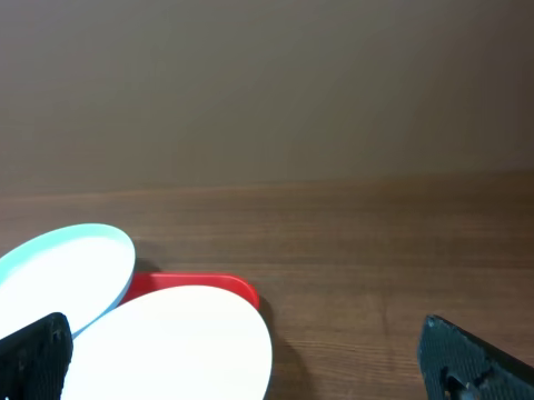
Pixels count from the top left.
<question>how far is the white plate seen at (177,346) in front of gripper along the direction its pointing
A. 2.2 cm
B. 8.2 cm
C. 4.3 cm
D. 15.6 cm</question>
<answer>D. 15.6 cm</answer>
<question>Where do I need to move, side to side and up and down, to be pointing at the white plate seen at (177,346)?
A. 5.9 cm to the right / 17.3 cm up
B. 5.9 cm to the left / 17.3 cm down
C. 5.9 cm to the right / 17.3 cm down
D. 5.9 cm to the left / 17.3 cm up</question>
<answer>B. 5.9 cm to the left / 17.3 cm down</answer>
